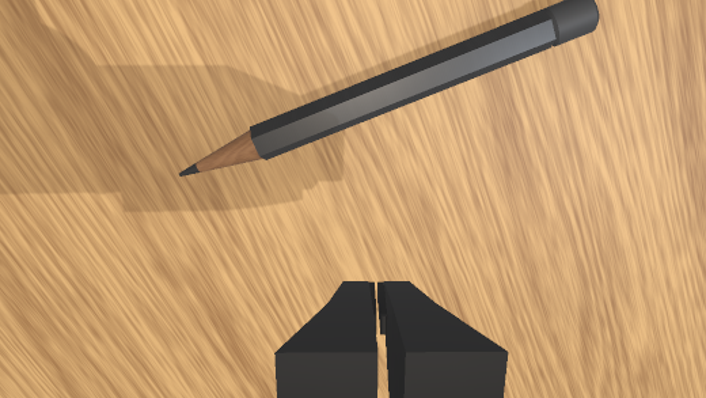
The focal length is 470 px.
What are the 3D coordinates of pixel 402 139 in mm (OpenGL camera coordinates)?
(15, 19, -144)

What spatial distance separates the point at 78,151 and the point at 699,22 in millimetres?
189

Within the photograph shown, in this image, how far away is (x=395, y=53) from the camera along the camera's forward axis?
13.5cm

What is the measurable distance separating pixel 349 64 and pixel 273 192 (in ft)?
0.152

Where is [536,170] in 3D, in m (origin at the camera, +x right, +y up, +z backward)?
(0.059, 0.009, -0.149)

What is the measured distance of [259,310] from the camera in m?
0.165

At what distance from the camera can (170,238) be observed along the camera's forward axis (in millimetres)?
154

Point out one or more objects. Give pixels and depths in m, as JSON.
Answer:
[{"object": "pencil", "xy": [407, 83], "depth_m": 0.128}]

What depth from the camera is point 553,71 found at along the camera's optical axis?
0.138m

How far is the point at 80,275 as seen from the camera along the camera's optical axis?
158 mm

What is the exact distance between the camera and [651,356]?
177 millimetres

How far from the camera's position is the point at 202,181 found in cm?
14.8

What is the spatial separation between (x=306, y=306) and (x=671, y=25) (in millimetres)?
144

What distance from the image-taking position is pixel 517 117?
143 mm
